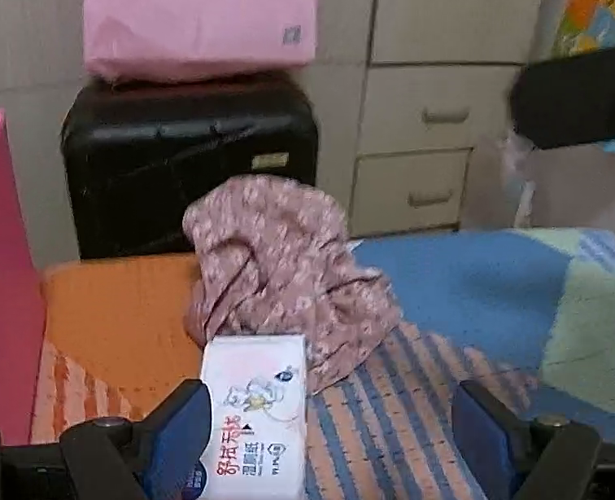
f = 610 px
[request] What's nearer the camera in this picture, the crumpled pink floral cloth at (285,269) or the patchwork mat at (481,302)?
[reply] The crumpled pink floral cloth
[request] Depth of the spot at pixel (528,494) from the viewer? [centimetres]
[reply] Approximately 7.6 centimetres
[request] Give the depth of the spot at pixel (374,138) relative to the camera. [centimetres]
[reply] Approximately 112.8 centimetres
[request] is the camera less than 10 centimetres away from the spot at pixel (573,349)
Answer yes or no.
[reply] No
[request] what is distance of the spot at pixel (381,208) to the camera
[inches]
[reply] Approximately 48.7 inches
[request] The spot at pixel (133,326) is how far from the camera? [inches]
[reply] Approximately 11.2 inches
